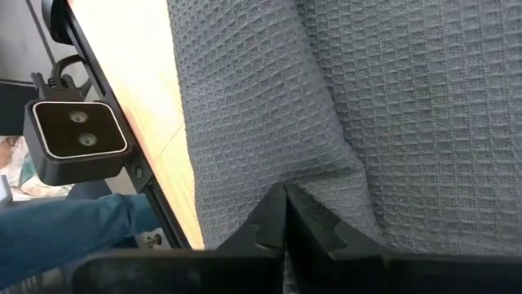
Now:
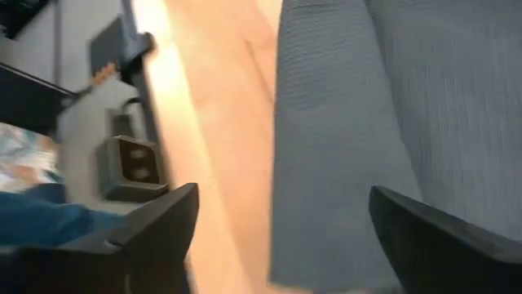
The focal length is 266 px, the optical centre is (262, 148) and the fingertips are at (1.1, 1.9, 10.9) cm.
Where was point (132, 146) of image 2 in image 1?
[70, 108]
